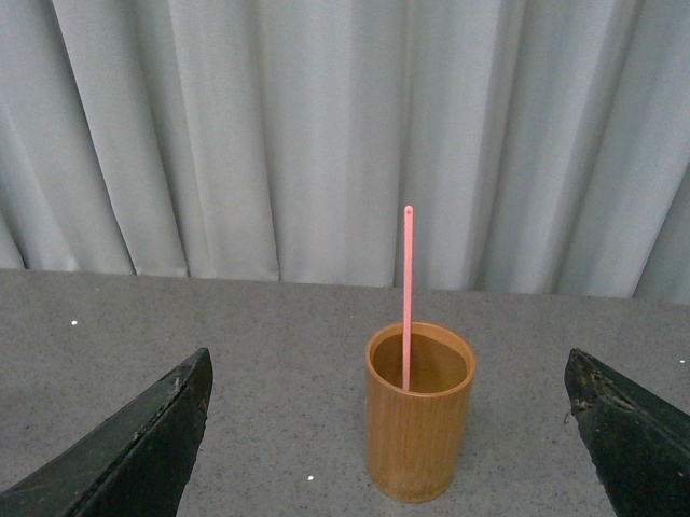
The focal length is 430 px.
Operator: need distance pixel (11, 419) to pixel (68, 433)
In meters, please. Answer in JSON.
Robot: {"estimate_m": 0.071}
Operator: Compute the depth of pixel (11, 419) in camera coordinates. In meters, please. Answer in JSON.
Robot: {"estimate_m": 0.434}
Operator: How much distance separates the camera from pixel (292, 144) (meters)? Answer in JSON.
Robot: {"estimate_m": 0.566}
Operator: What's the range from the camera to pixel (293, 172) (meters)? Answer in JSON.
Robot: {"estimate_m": 0.585}
